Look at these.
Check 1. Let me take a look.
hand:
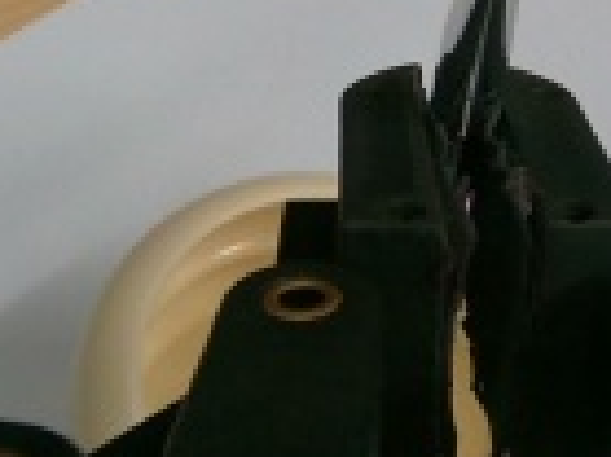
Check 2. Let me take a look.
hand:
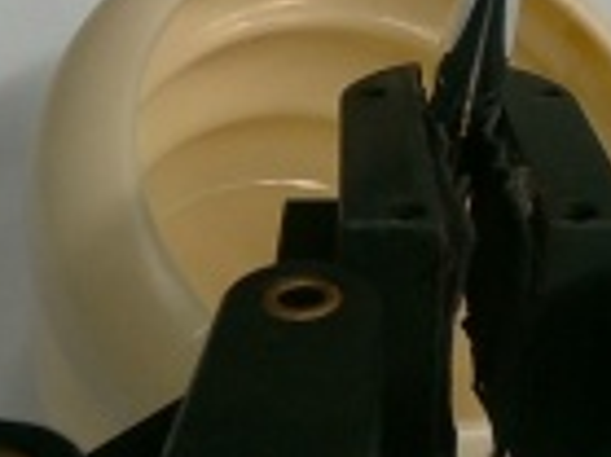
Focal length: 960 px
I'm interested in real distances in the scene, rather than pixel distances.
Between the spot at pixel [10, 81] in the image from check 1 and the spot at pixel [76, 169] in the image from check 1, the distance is 42 millimeters.
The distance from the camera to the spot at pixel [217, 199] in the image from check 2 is 221 millimeters.
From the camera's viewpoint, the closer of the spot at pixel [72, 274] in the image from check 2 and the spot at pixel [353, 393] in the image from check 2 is the spot at pixel [353, 393] in the image from check 2.
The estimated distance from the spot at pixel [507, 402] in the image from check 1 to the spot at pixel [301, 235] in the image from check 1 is 25 millimeters.
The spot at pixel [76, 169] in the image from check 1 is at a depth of 319 millimeters.
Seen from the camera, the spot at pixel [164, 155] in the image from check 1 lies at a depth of 327 millimeters.
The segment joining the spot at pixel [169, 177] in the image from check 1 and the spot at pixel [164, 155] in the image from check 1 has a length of 9 millimeters.
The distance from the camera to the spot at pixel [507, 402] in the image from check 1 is 85 millimeters.
